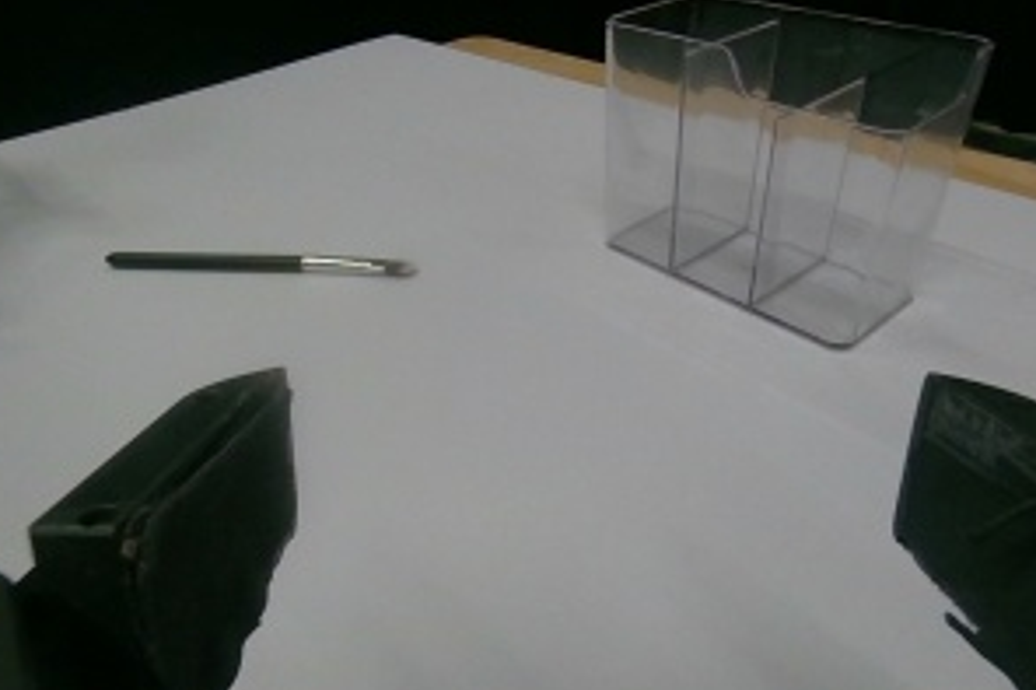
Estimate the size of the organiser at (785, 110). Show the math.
Actual size ≈ 13.4 cm
Opposite edges: (605, 142), (944, 197)
Size in pixels = √((944 − 605)² + (197 − 142)²) = 343 px
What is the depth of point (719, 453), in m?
0.251
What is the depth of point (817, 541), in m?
0.221
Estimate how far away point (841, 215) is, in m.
0.265
